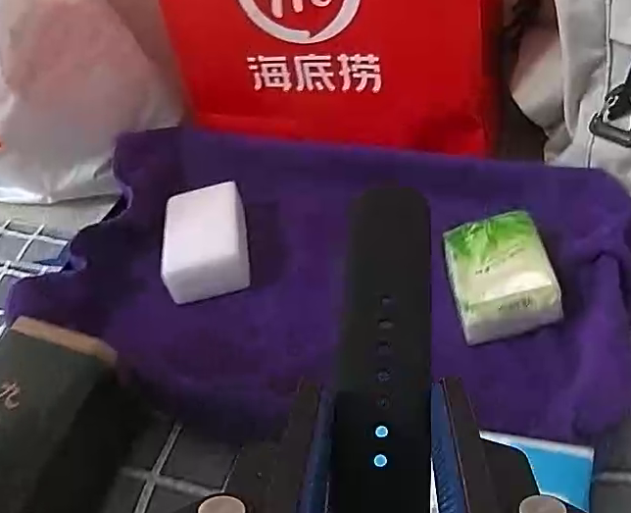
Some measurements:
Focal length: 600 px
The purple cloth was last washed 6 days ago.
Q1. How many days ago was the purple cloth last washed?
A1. The purple cloth was last washed 6 days ago.

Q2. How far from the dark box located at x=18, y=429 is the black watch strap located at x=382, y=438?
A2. about 21.4 cm

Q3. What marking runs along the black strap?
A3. A row of small round holes runs along the strap.

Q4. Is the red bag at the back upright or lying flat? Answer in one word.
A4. Upright

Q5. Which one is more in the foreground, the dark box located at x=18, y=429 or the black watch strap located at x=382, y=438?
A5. the black watch strap

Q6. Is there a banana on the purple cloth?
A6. No, there is no banana on the purple cloth.

